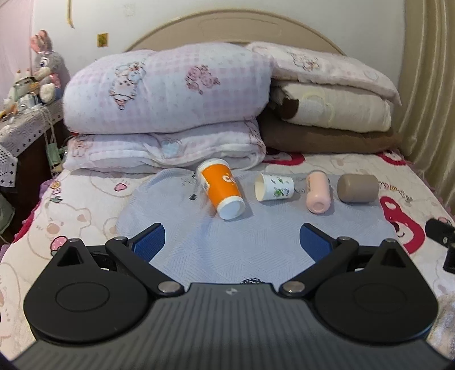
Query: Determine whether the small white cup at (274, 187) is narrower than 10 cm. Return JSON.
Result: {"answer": true}
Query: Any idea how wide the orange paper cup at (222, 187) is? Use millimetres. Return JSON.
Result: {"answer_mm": 72}
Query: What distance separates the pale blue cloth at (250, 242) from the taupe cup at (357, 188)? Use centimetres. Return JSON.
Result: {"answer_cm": 31}
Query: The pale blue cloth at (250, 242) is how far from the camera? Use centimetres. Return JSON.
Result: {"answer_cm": 42}
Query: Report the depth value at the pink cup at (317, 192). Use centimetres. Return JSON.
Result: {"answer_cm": 47}
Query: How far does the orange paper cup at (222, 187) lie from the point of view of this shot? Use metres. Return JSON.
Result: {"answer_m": 0.46}
